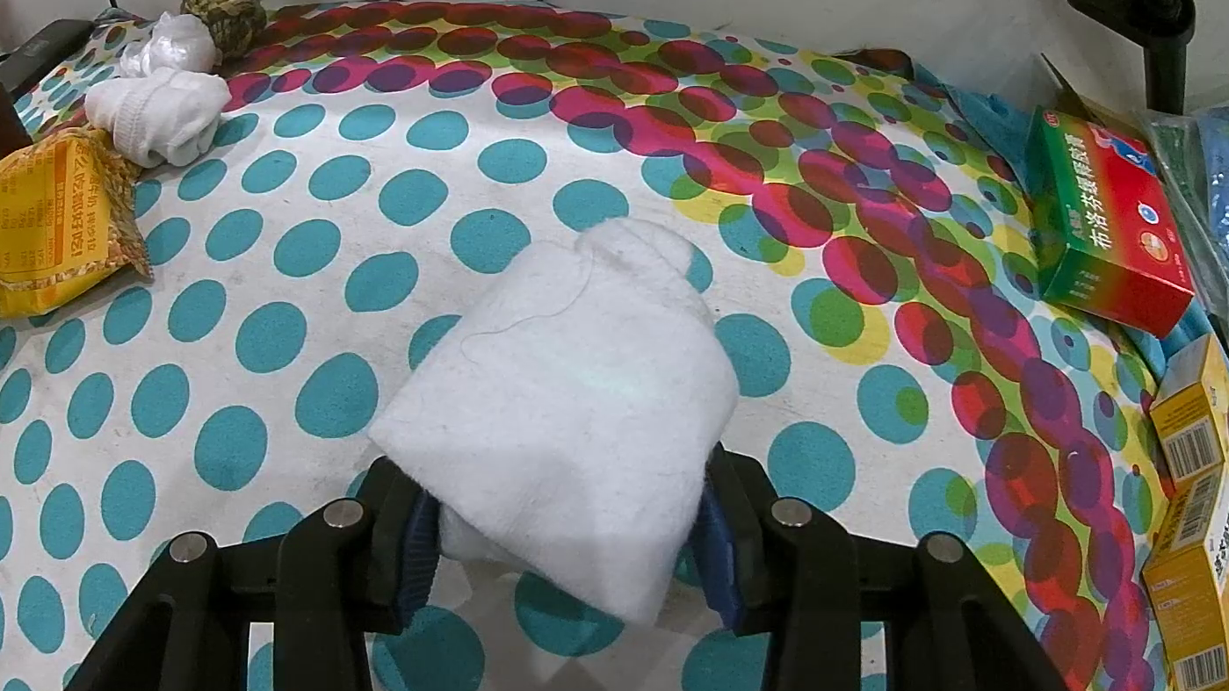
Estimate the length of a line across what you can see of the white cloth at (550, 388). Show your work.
Physical size ≈ 5.1 cm
Edge pixels: (435, 347), (710, 447)
Size in pixels = √((710 − 435)² + (447 − 347)²) = 293 px
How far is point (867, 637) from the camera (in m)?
0.090
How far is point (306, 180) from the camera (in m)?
0.185
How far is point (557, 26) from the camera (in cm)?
25.5
